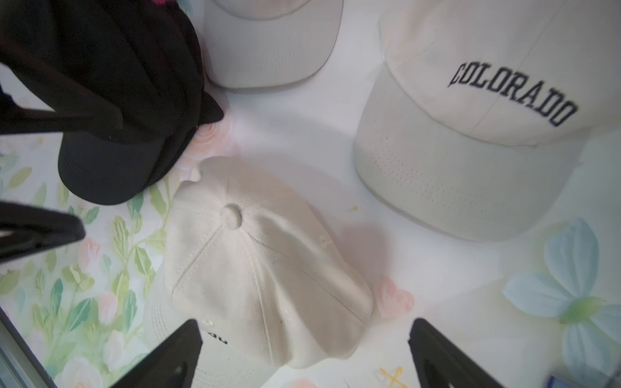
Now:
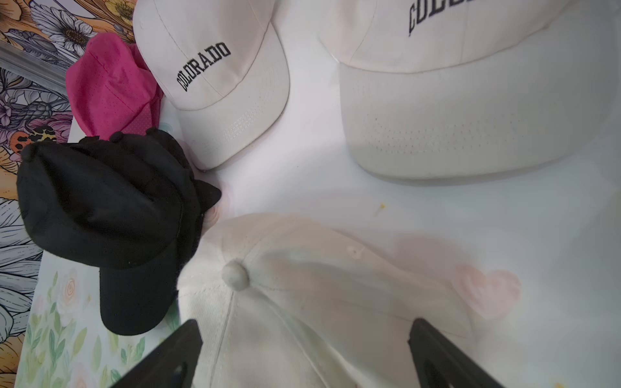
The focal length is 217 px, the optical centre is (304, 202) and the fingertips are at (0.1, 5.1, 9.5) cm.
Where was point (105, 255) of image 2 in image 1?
[87, 117]
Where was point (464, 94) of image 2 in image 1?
[457, 161]
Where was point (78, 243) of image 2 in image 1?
[61, 91]
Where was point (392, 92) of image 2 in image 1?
[410, 123]
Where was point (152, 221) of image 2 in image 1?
[148, 110]
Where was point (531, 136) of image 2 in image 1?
[477, 218]
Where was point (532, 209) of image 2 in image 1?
[448, 264]
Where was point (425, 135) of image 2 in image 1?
[413, 175]
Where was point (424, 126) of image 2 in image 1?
[417, 167]
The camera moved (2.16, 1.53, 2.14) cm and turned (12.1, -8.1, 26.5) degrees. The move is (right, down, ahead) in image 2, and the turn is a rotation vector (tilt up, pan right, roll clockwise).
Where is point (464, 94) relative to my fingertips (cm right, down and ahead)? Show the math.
Match in image 1: (457, 161)
Lens distortion: small, but non-square pixels can throw off triangulation
Estimated depth ≈ 15.9 cm
Right of the camera ≈ 11.7 cm
Down from the camera ≈ -7.4 cm
From the fingertips = (right, down, depth) - fingertips = (11.7, -7.4, 15.9) - (0.1, 5.1, 9.5) = (11.6, -12.5, 6.4) cm
Would closing now pinch that exact spot? no
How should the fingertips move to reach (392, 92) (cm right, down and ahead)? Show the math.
Match in image 1: (410, 123)
Lens distortion: small, but non-square pixels can throw off triangulation
Estimated depth ≈ 18.3 cm
Right of the camera ≈ 7.4 cm
Down from the camera ≈ -8.7 cm
From the fingertips = (right, down, depth) - fingertips = (7.4, -8.7, 18.3) - (0.1, 5.1, 9.5) = (7.3, -13.8, 8.8) cm
Would closing now pinch that exact spot? no
